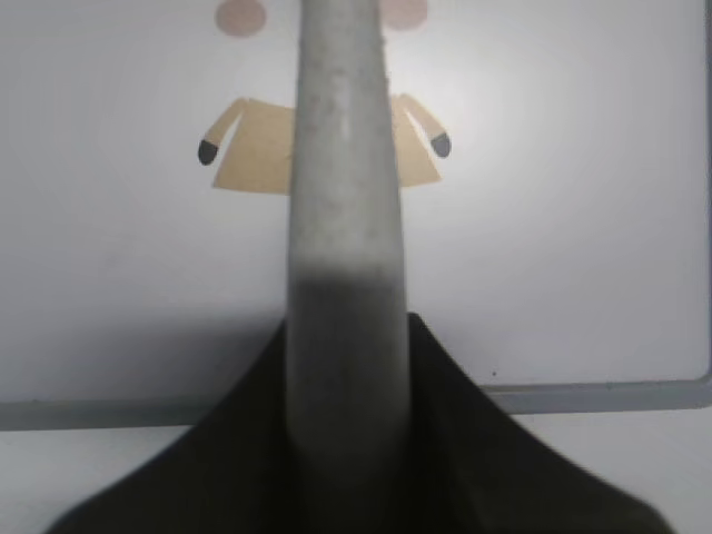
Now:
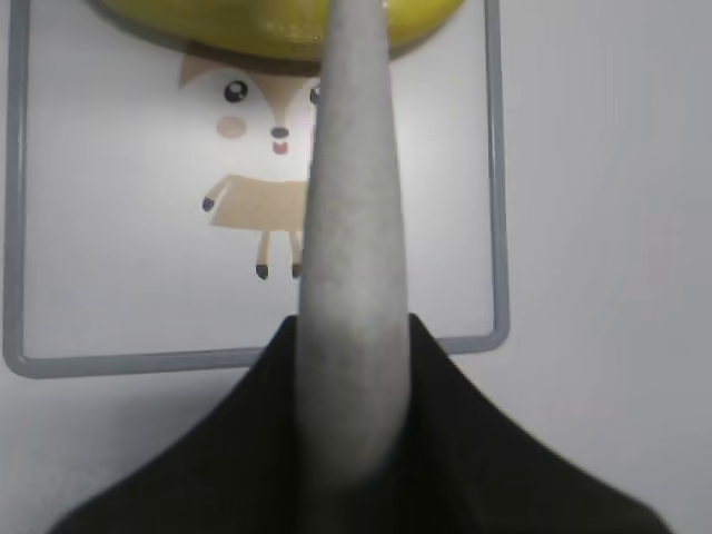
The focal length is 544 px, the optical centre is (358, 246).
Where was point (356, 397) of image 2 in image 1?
moved
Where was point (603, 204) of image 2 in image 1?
out of view
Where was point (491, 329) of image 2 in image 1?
[705, 366]
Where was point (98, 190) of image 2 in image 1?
[43, 138]
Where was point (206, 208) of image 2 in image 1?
[205, 159]
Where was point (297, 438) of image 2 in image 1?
on the gripper
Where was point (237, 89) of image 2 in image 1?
out of view
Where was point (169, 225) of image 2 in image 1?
[151, 190]
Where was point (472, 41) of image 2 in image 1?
out of view
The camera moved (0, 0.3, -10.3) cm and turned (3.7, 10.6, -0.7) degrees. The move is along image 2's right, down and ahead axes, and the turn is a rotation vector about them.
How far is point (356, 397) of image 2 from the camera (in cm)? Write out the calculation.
Match in image 1: it moved, so can't triangulate
Depth by eye ≈ 8.1 cm
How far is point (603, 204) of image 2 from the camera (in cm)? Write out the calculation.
Match in image 1: out of view, so can't triangulate
Depth by eye ≈ 27.3 cm
